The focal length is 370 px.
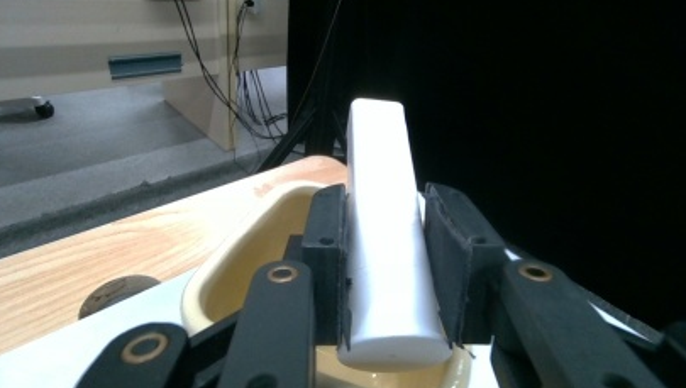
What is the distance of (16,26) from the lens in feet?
2.971

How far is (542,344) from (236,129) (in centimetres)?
154.5

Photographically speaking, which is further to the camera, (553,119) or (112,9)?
(112,9)

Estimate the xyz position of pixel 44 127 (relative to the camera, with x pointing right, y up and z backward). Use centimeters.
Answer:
(-117.5, 26.1, -145.5)

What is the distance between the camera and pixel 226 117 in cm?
143.7

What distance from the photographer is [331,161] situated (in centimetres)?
42.0

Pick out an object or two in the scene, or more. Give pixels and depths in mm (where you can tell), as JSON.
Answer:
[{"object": "bar", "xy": [385, 244]}, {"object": "cream container", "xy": [234, 263], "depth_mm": 127}]

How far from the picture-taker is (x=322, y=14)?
1065 millimetres

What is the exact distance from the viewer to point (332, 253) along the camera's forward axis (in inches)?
3.01

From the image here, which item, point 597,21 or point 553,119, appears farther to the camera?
point 553,119

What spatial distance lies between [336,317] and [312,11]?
3.796 ft

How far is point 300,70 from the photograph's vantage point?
1.212m

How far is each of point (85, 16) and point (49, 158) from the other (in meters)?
0.593

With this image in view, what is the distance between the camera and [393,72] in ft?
3.214

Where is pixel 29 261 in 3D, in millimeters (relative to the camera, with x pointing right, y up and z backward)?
(-215, -47, -254)

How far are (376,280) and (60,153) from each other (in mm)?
1633

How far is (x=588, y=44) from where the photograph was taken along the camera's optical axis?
0.641 metres

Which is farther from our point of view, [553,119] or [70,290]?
[553,119]
